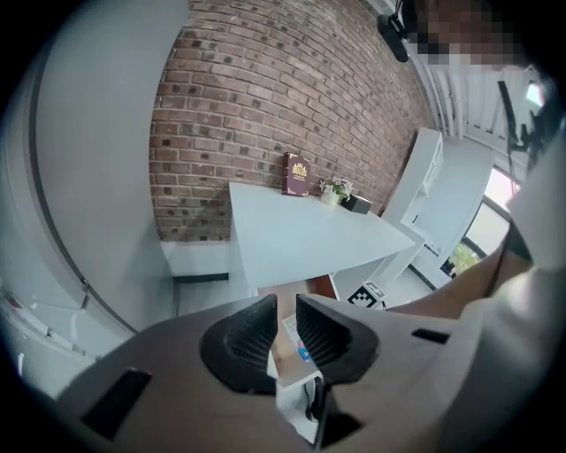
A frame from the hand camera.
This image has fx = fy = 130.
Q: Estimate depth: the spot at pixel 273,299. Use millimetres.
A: 100
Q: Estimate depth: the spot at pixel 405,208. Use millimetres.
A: 1198
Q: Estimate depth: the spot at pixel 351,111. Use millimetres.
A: 659
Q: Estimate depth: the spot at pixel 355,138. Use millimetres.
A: 790
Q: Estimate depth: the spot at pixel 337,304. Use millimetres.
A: 80
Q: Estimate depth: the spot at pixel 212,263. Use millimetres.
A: 801
